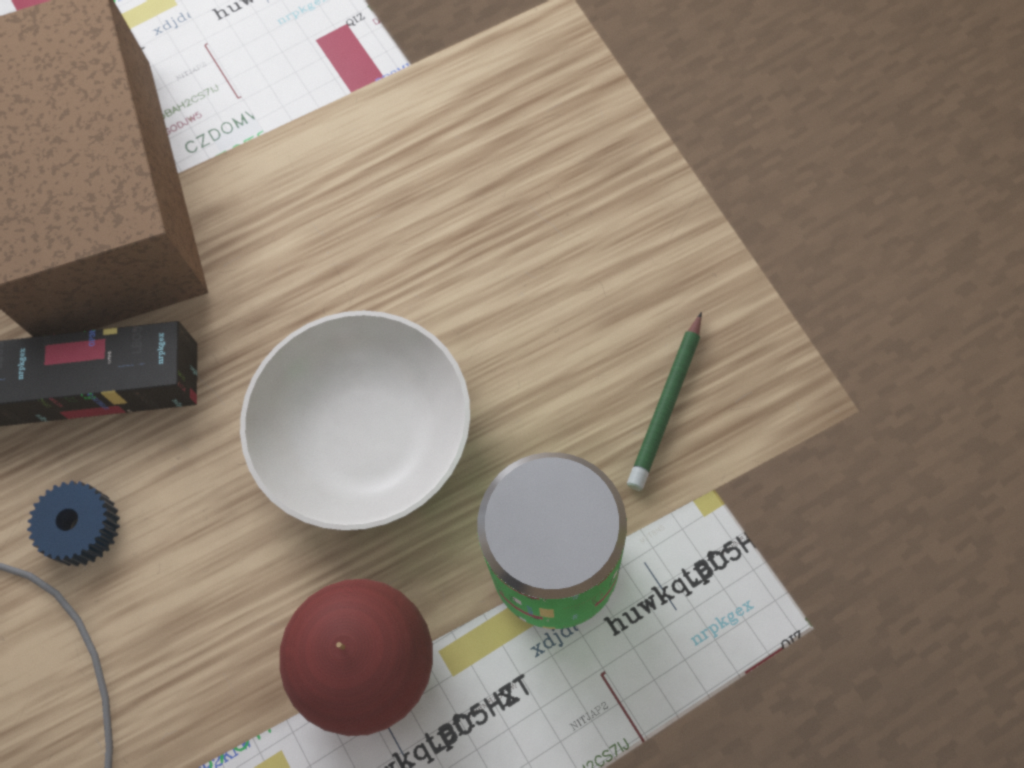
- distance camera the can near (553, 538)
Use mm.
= 529
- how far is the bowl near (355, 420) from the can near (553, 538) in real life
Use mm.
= 190
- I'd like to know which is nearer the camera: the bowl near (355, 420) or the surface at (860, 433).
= bowl near (355, 420)
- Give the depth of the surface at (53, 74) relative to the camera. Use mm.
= 678
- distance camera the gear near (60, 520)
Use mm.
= 645
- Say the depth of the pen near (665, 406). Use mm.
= 655
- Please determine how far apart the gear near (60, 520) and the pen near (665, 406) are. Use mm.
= 368
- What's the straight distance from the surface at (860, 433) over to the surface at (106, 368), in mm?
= 1012
